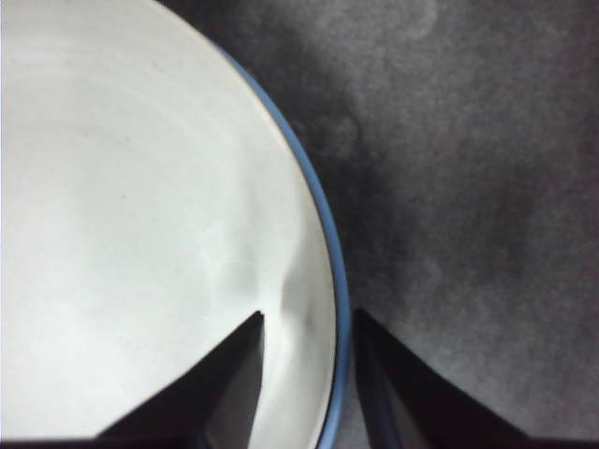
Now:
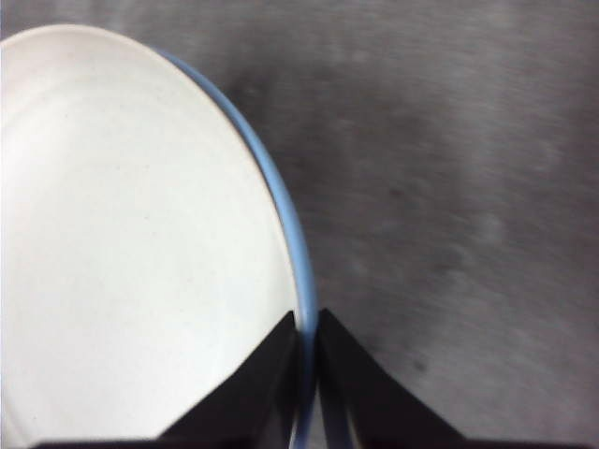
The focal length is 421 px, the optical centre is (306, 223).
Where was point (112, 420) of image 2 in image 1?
out of view
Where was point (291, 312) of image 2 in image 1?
on the gripper
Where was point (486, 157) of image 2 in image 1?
[324, 23]
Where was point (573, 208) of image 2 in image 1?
[446, 95]
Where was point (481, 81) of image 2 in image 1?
out of view
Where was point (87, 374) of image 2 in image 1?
out of view
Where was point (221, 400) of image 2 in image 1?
on the gripper
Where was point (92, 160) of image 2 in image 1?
out of view
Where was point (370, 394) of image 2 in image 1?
on the gripper
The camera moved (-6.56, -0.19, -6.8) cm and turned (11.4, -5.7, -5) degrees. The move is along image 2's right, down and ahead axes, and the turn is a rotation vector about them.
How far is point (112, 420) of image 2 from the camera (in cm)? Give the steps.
Match in image 1: out of view, so can't triangulate
Depth ≈ 16.2 cm
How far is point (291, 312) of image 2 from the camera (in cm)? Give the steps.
Match in image 1: it moves with the camera, so can't triangulate
Depth ≈ 11.8 cm
